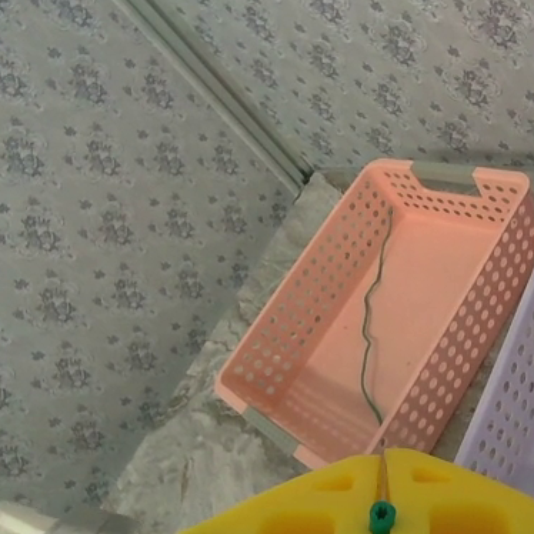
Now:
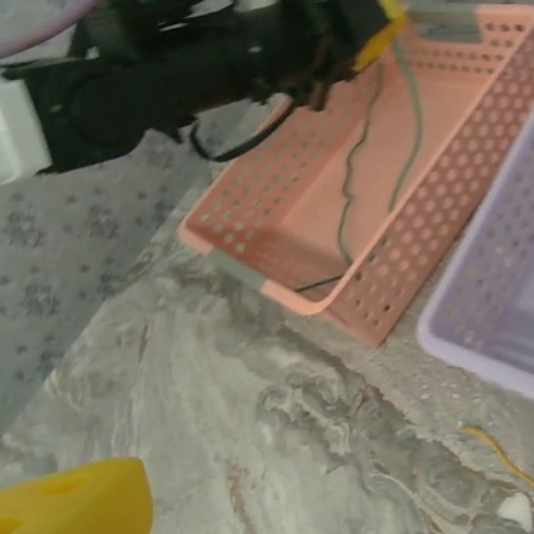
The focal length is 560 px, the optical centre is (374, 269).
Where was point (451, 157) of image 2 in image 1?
[459, 323]
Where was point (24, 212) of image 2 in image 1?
[72, 357]
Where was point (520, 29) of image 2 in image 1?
[514, 191]
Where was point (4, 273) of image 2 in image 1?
[55, 415]
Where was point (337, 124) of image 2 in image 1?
[355, 263]
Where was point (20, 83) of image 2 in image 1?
moved
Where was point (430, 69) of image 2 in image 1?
[435, 211]
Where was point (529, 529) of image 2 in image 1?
out of view
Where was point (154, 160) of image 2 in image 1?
[187, 292]
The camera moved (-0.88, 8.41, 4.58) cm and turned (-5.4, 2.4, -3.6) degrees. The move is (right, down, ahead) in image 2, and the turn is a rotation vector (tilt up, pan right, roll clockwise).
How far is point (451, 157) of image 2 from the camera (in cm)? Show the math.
Same point in image 1: (459, 323)
Lens distortion: small
With the camera's turn undone = (459, 323) rotated by (5.4, -2.4, 3.6) degrees = (433, 274)
Parallax in y = 274 - 157 = 117 px
Pixels from centre = 274 - 269 = 5 px
Depth = (focal length * move down - pixels from centre * move ahead) / parallax = (560 * 8.41 - 5 * 4.58) / 117 = (4709.6 - 22.9) / 117 = 4686.7 / 117 = 40.1 cm
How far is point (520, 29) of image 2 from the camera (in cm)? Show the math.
Same point in image 1: (514, 191)
Lens distortion: small
With the camera's turn undone = (514, 191) rotated by (5.4, -2.4, 3.6) degrees = (498, 146)
Parallax in y = 146 - 29 = 117 px
Pixels from centre = 146 - 269 = -123 px
Depth = (focal length * move down - pixels from centre * move ahead) / parallax = (560 * 8.41 - (-123) * 4.58) / 117 = (4709.6 - (-563.34)) / 117 = 5272.94 / 117 = 45.1 cm
